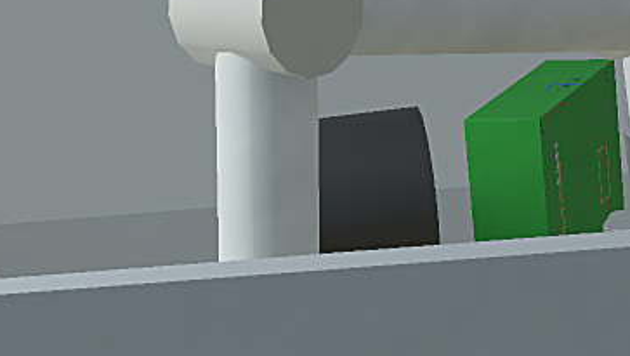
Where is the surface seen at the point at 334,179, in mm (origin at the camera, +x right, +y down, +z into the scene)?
(12, 1, 1223)

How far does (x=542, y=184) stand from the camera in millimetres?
1460

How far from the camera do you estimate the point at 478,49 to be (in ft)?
3.475

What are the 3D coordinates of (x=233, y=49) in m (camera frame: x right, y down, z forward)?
(-0.040, -0.062, 0.960)

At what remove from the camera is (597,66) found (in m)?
1.597

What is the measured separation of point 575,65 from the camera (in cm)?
161.3

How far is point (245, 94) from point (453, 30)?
130 millimetres

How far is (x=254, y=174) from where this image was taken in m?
0.969

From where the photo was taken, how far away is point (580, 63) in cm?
161.7

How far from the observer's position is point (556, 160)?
4.868 ft

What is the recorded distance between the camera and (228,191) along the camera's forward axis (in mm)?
979

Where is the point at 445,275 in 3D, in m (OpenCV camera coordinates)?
(0.047, 0.035, 0.712)

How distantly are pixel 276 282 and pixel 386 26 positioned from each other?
0.308 metres

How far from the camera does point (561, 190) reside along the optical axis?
1.496m
